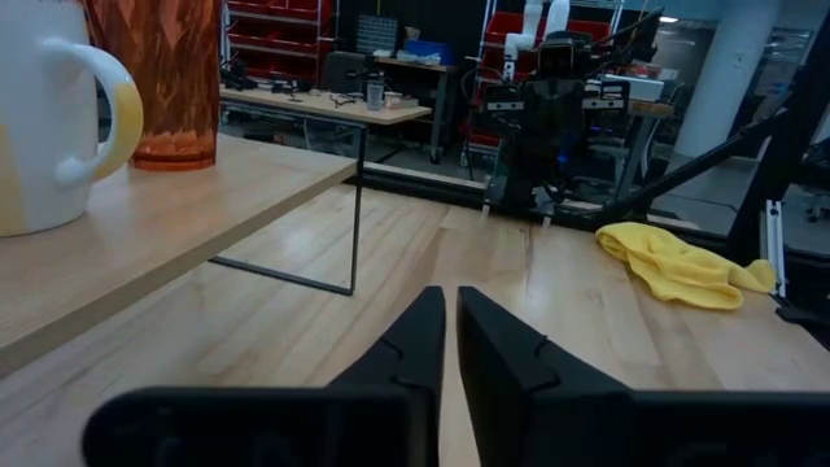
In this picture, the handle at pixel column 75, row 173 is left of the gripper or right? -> Left.
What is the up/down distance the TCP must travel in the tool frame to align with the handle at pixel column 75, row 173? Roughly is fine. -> 2 cm up.
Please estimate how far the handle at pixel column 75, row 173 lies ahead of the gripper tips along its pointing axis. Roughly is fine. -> Roughly 9 cm.
